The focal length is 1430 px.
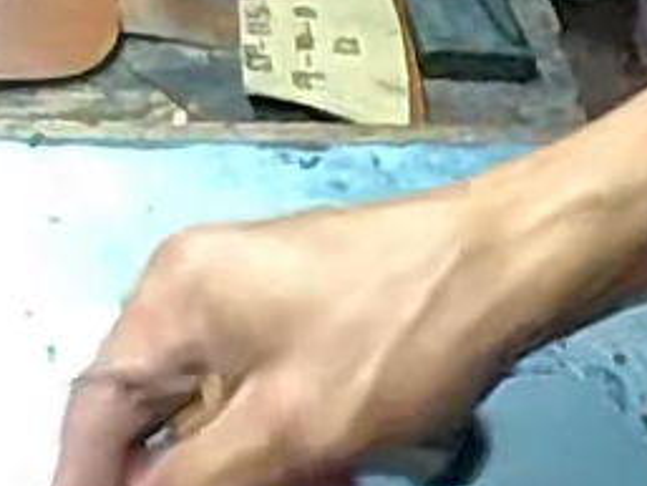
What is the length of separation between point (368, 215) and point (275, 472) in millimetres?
64

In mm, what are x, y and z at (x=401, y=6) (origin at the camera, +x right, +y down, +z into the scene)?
(36, -111, 683)

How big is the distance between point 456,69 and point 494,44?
0.070ft

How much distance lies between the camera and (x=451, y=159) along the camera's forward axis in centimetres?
56.8

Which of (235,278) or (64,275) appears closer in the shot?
(235,278)

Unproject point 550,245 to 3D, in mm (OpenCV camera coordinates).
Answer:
(51, 1, 328)

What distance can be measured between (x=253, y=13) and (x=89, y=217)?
6.17 inches

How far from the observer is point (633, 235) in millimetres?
334

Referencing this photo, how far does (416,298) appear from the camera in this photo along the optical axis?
31.9 centimetres

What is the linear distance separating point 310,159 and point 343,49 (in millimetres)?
97

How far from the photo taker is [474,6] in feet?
2.244

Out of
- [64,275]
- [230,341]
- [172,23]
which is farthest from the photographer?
[172,23]

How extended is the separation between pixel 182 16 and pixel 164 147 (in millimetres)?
124

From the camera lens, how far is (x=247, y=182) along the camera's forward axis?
559 millimetres

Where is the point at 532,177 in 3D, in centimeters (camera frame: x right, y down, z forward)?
(4.8, -1.5, 33.7)

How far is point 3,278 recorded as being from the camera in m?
0.513

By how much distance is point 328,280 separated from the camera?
0.327 meters

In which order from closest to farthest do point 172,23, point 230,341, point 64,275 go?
point 230,341
point 64,275
point 172,23

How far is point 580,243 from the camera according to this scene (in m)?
0.329

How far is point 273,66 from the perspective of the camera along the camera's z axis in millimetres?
636

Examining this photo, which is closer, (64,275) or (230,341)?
(230,341)

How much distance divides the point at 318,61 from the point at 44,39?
12.5 cm
